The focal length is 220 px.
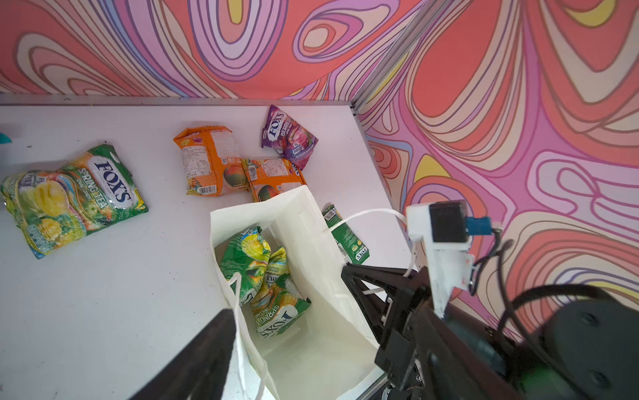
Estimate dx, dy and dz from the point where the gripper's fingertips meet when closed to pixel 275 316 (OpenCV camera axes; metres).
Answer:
(-0.076, 0.135, 0.277)

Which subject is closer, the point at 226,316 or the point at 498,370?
the point at 226,316

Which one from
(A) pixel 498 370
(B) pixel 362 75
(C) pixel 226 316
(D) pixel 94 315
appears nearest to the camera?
(C) pixel 226 316

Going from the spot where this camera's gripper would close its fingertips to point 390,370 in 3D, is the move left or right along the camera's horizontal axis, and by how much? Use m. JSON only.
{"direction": "right", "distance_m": 0.060}

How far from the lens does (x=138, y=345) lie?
0.359 m

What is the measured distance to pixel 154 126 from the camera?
1.580 ft

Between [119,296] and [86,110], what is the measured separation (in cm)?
34.3

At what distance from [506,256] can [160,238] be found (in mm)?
759

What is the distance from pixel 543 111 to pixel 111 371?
86.4cm

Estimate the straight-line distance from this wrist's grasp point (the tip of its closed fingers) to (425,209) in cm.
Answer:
13.9

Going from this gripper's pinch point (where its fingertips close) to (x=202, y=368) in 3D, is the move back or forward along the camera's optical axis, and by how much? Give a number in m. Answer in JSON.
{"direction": "back", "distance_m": 0.023}

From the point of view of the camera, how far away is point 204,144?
18.40 inches

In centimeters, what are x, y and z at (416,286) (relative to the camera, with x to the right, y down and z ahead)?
(9.0, 7.9, 21.2)

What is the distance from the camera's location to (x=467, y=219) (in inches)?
7.20

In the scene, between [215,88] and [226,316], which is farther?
[215,88]

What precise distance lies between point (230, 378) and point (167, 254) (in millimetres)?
238

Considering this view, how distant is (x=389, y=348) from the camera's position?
201 millimetres

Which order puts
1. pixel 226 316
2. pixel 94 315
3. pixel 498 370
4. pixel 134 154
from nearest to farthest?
pixel 226 316 → pixel 498 370 → pixel 94 315 → pixel 134 154

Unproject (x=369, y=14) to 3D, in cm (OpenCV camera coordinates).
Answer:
(11.8, -41.8, 54.9)

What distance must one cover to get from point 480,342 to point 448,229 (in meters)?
0.087

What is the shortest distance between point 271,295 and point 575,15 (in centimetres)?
69.5

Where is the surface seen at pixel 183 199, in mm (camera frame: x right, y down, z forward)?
(-285, 5, 460)

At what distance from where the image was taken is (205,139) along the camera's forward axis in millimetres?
472

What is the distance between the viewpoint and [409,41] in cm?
63.9

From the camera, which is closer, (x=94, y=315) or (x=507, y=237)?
(x=94, y=315)

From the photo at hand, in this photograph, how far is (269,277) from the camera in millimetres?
375

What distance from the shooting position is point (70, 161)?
0.399 metres
